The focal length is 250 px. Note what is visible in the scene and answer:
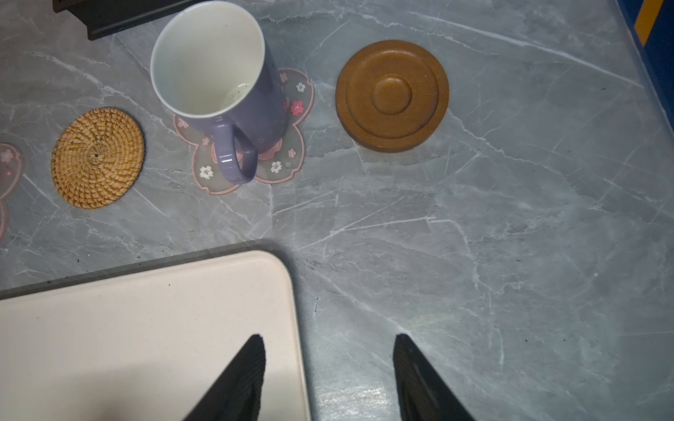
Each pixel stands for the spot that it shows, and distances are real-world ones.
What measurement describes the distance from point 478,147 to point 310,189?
6.52 inches

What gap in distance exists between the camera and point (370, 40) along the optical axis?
26.4 cm

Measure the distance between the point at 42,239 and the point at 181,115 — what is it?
0.24m

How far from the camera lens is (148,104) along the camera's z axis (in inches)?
10.63

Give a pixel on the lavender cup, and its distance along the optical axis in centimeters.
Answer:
[213,70], 22.0 centimeters

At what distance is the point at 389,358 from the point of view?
0.22 meters

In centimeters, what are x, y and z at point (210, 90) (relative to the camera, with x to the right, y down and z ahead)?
(-12.1, -10.7, 22.9)

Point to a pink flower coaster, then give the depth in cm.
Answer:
(286,161), 24.9 cm

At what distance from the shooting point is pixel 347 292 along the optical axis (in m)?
0.23

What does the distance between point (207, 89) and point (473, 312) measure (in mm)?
306

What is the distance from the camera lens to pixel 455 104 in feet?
0.81

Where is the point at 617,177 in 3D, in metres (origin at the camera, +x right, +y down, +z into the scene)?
(0.250, -0.028, 0.229)

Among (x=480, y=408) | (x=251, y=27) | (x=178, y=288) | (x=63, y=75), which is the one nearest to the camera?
(x=251, y=27)

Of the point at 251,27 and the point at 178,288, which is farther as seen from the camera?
the point at 178,288

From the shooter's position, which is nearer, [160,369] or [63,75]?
[160,369]

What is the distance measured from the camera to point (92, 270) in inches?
9.72

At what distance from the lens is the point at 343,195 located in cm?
24.2

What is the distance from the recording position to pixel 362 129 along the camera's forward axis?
0.783 feet

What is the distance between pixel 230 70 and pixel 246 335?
0.23 m
